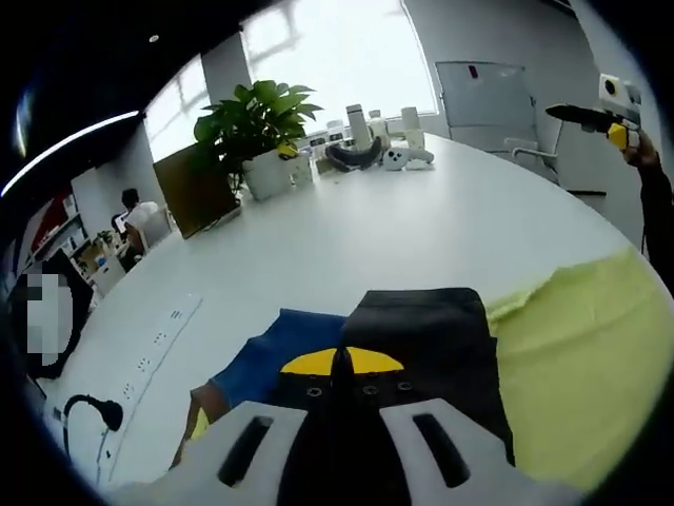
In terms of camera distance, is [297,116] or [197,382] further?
[297,116]

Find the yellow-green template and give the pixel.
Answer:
(574, 365)

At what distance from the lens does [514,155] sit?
87.5cm

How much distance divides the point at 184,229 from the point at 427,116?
1980 millimetres

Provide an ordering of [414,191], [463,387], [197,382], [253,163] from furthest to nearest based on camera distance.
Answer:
[253,163], [414,191], [197,382], [463,387]

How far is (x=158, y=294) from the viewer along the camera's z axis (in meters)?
0.274

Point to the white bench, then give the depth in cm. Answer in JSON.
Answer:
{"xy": [347, 244], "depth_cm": 25.8}

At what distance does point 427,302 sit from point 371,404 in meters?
0.089

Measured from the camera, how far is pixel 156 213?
5.284 feet

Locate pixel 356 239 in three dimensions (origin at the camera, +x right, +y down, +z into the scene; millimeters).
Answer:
(14, -12, 260)

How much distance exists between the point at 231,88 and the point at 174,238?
88.52 inches

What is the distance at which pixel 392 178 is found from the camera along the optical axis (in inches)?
17.92

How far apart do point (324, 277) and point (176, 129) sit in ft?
11.764

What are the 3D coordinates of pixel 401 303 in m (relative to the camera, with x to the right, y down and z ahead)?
(0.038, 0.036, 0.141)

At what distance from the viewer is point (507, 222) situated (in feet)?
0.679

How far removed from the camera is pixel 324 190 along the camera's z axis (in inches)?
19.62

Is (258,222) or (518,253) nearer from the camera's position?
(518,253)

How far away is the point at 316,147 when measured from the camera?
26.68 inches

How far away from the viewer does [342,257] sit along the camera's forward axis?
234 mm
